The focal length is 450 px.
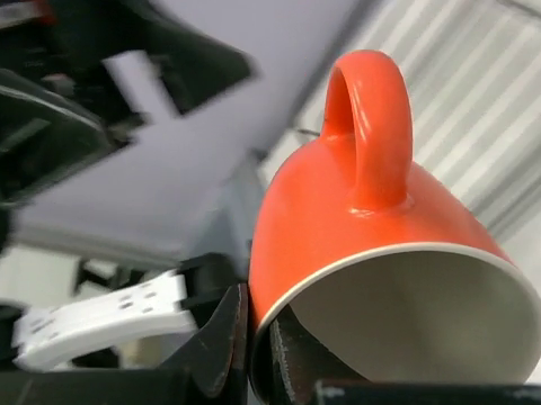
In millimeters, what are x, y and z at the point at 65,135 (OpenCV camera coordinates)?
(-81, -26, 174)

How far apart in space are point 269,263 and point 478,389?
0.085 metres

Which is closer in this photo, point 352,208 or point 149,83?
point 352,208

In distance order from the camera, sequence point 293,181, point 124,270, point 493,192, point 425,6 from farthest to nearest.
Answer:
point 124,270
point 425,6
point 493,192
point 293,181

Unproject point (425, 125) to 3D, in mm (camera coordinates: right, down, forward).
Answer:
(167, -83, 486)

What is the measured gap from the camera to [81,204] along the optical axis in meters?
0.758

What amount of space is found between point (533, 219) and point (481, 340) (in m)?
0.282

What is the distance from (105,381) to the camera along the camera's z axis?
0.034 metres

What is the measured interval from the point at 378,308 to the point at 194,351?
9.1cm

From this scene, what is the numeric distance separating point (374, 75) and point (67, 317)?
0.492 metres

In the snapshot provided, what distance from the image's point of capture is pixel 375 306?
16.0 centimetres

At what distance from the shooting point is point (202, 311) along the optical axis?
0.494m

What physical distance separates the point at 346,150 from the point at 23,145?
0.466 feet

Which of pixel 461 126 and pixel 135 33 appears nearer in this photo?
pixel 135 33

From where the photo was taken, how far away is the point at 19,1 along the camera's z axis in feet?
0.787

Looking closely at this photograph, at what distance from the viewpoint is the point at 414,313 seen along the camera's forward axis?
155mm

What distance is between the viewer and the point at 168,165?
747 millimetres

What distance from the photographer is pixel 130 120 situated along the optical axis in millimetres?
277

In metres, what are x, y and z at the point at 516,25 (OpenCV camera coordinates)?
(0.232, -0.167, 0.428)

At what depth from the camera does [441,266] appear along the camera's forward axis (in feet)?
0.482

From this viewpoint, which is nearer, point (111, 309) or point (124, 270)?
point (111, 309)

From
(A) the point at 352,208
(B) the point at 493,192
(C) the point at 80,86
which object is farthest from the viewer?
(B) the point at 493,192

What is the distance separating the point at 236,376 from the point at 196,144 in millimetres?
676
